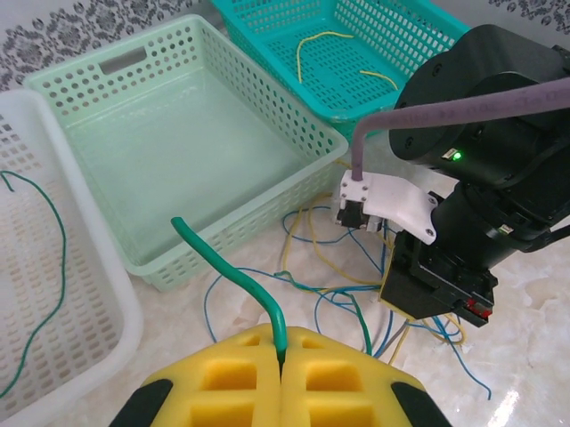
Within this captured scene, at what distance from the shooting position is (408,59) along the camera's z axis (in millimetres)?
532

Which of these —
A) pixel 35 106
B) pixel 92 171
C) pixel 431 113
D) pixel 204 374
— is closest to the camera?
pixel 204 374

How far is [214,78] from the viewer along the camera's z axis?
1.817ft

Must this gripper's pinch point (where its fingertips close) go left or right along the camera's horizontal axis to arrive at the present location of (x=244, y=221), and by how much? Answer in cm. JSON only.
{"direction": "left", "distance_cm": 3.6}

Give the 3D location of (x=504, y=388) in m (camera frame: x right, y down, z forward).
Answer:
(0.211, 0.161, 0.323)

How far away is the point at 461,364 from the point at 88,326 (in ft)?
1.208

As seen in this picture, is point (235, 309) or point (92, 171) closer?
point (235, 309)

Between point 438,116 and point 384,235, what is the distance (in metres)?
0.293

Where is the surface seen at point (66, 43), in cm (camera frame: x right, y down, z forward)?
(-31.3, -25.5, 50.9)

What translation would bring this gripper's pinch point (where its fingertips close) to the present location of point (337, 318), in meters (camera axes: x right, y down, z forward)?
(0.059, 0.070, 0.265)

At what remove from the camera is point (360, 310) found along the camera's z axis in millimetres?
361

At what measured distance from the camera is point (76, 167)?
1.083 ft

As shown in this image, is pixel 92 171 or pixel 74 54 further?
pixel 74 54

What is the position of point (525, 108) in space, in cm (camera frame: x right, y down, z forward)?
(7.3, -3.2, 10.3)

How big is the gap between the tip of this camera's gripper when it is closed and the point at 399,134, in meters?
0.143

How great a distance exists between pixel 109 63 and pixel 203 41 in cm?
13.8

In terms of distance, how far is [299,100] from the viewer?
1.332 ft

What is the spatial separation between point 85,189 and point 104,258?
0.257ft

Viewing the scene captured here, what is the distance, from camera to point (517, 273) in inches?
15.11

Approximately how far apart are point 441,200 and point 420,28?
34.8 cm

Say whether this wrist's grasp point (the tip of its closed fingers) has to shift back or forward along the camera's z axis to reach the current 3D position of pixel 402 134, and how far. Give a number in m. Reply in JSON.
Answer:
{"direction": "forward", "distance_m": 0.098}

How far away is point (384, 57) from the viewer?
1.868ft

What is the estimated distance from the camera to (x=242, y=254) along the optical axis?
0.397m

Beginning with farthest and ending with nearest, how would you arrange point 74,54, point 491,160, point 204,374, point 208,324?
point 74,54
point 208,324
point 491,160
point 204,374

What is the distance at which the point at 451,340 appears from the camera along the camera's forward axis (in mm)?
346

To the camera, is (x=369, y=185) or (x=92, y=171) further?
(x=92, y=171)

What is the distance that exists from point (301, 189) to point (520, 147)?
24.2cm
